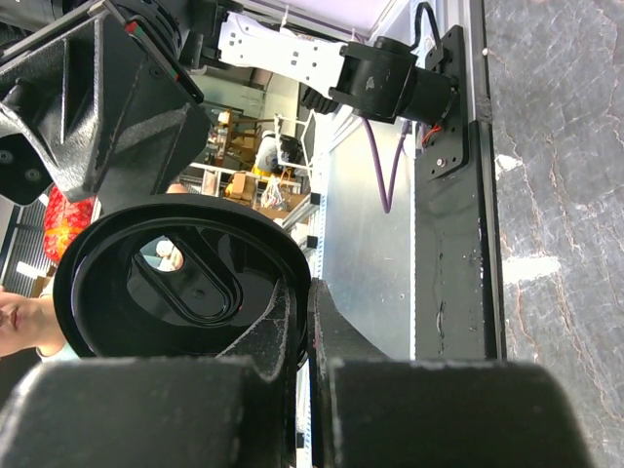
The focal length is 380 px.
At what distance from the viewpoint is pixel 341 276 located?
0.74 m

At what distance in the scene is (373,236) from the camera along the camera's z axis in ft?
2.08

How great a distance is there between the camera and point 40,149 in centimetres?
14.7

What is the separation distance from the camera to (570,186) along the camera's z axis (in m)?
0.32

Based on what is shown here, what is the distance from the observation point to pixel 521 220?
36.1cm

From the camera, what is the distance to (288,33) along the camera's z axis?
0.45 m

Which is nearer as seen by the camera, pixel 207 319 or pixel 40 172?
pixel 207 319

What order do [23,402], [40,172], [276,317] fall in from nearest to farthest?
1. [23,402]
2. [276,317]
3. [40,172]

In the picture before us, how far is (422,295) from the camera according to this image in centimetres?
48.4

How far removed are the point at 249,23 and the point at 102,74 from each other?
14.41 inches

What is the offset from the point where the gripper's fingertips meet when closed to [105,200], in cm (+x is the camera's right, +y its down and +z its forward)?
(-8.9, -3.6, 2.0)

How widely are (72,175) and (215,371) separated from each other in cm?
12.5

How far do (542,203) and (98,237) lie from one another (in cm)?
35.5

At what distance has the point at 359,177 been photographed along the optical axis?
72.7cm

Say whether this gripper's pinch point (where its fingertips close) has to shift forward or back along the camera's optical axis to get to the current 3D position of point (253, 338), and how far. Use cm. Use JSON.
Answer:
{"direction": "back", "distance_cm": 6.0}

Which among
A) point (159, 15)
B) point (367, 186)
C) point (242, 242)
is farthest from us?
point (367, 186)

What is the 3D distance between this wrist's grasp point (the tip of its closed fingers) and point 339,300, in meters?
0.59

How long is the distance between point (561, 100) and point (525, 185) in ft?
0.26

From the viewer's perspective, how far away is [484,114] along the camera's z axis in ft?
1.40

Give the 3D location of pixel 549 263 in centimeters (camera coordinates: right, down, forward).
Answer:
(20.6, 2.5, 32.6)

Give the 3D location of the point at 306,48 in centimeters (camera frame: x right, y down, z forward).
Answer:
(-0.4, -21.4, 43.5)

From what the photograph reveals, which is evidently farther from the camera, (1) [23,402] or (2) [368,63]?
(2) [368,63]

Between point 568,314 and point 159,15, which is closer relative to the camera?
point 159,15

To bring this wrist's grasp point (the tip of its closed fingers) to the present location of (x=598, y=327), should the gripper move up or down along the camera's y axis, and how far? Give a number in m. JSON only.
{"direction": "down", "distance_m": 0.048}

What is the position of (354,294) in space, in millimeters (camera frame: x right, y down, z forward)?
(78, 106, 675)

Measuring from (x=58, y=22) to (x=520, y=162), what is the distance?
38.0 centimetres

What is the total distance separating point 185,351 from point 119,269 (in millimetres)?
44
